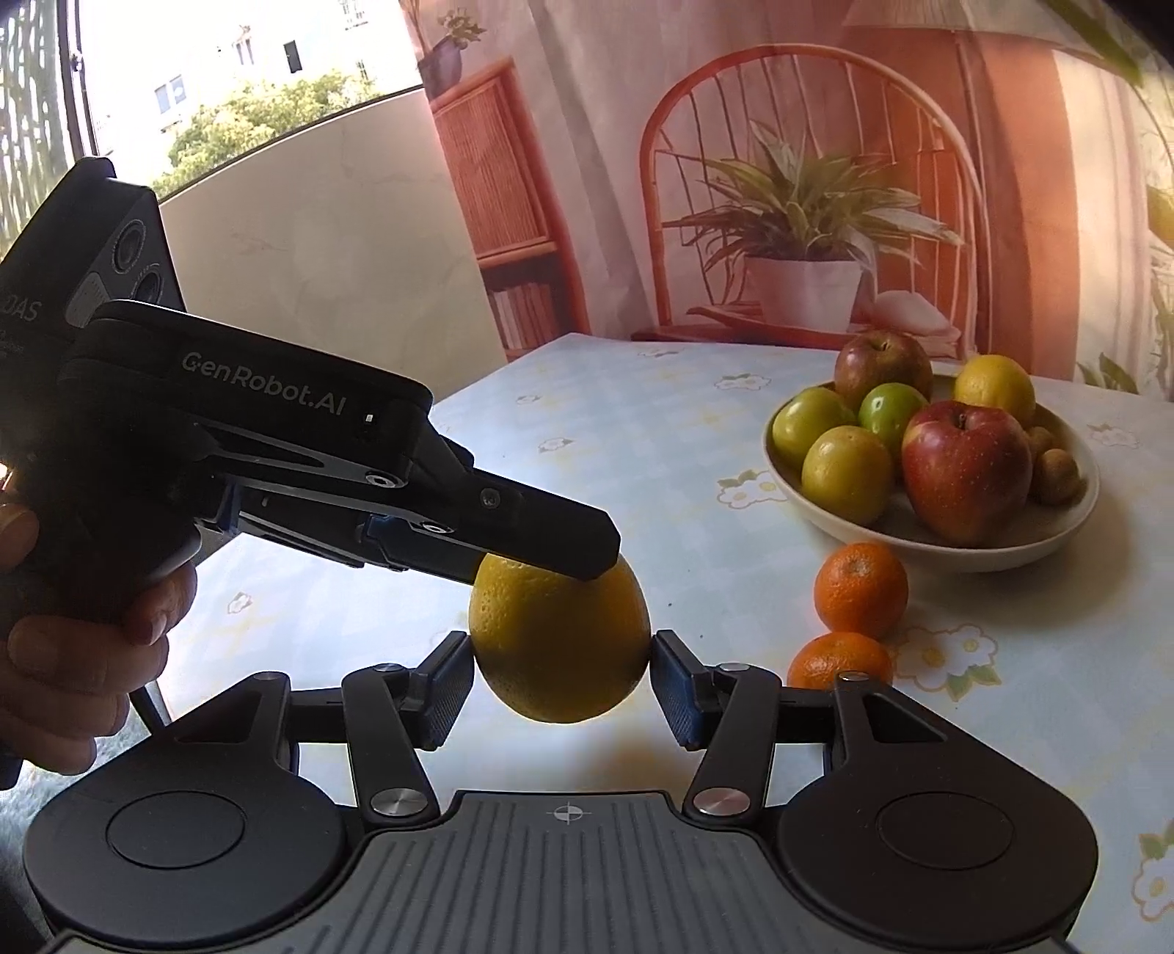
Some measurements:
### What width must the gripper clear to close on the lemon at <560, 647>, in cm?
4.4 cm wide.

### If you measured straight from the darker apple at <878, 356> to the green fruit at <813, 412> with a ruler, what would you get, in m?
0.064 m or so.

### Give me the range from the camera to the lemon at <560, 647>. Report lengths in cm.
Approximately 12.2 cm.

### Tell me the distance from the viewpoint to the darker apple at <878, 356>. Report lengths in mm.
It's about 265 mm away.

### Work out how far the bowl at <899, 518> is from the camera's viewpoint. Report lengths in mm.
Maybe 227 mm.

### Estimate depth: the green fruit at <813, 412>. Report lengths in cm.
Maybe 25.6 cm.

